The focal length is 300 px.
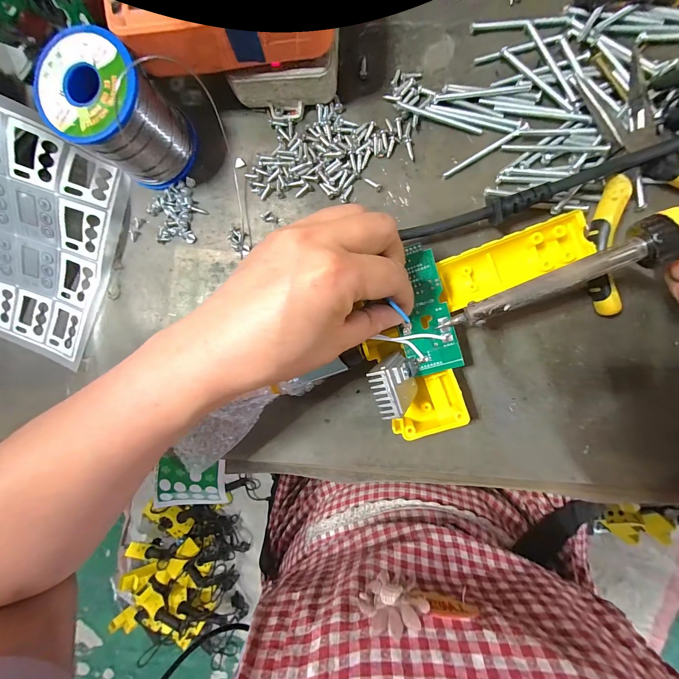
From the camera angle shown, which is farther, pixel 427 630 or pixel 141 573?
pixel 141 573

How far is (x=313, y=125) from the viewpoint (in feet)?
0.72

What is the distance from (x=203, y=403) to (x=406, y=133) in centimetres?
22.1

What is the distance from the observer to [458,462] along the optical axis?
21.7 cm

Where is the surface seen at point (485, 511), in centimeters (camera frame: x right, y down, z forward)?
(14.0, 16.4, 28.3)

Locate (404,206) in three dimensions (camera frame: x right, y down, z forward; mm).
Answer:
(48, -97, 217)

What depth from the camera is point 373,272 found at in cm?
13.4

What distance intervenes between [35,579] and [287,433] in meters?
0.15

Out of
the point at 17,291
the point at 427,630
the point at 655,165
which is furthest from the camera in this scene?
the point at 17,291

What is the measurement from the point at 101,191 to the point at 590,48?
36.2 centimetres

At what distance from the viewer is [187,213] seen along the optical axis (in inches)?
9.24

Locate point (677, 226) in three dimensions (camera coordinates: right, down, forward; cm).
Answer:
(15.3, -5.1, 13.4)

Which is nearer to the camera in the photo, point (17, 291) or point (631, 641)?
point (631, 641)

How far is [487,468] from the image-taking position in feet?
0.70

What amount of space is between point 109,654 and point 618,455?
1.80 metres

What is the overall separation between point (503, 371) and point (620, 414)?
84mm

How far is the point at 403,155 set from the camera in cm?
21.4

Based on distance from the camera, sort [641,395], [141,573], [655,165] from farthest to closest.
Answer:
1. [141,573]
2. [641,395]
3. [655,165]

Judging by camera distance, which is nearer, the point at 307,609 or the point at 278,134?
the point at 307,609

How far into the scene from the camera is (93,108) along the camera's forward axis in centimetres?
17.6

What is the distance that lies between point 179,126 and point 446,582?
375mm

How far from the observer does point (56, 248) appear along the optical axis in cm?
23.5

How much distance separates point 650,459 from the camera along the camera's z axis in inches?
8.08
